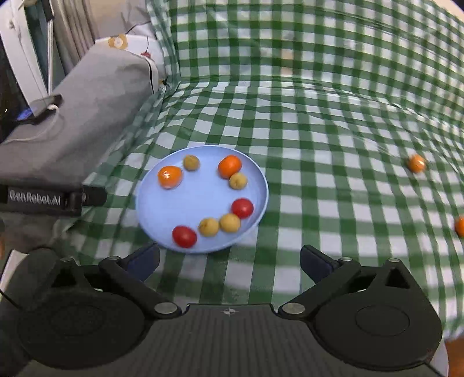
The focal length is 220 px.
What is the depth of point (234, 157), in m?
0.338
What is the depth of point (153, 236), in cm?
26.8
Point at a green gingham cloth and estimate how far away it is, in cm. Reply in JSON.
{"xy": [327, 92], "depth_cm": 49.4}
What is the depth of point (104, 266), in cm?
7.6
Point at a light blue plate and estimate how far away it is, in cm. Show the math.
Position in the image: (202, 195)
Edge pixels: (136, 211), (268, 187)
Apparent span = √((268 - 136)² + (211 - 187)²) = 134 px
True span ≈ 19.3 cm
Distance from the camera = focal length · true span / apparent span = 220 · 19.3 / 134 = 31.7 cm
